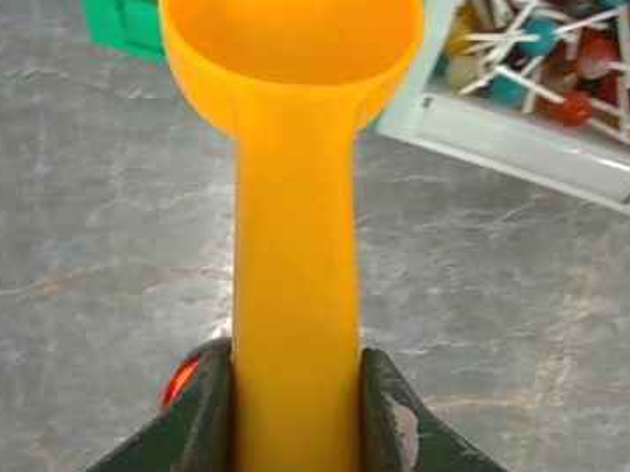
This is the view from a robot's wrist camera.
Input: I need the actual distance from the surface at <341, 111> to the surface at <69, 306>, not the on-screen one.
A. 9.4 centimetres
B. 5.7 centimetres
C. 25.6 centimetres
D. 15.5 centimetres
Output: C.
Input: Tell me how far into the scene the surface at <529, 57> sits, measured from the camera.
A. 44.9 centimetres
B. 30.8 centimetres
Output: B.
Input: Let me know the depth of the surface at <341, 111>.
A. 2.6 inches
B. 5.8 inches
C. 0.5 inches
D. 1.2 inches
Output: B.
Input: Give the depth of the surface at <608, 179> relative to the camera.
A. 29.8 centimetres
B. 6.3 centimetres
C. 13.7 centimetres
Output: A.
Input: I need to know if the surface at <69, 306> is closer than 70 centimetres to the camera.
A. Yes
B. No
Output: A.
